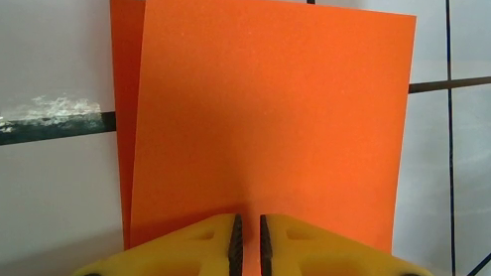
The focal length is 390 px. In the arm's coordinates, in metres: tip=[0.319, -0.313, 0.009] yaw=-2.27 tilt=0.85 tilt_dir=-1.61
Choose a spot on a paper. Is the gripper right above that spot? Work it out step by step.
Paper: pixel (267, 117)
Going straight down, the gripper lands at: (248, 230)
Error right in the image ≈ 0.003 m
Error up in the image ≈ 0.027 m
Image right, in the arm's axes = (cos(yaw), sin(yaw)) = (cos(-2.27), sin(-2.27)) = (-0.644, -0.765)
Image up, in the arm's axes = (-sin(yaw), cos(yaw)) = (0.765, -0.644)
Move = error right * image right + error up * image up = 0.003 * (-0.644, -0.765) + 0.027 * (0.765, -0.644) = (0.019, -0.020) m
Target = tip + move = (0.319, -0.313) + (0.019, -0.020) = (0.338, -0.333) m
Distance to move = sqrt(0.019^2 + (-0.020)^2) = 0.028 m
Lined up (within 0.02 m)? 0.028 >= 0.02, so no
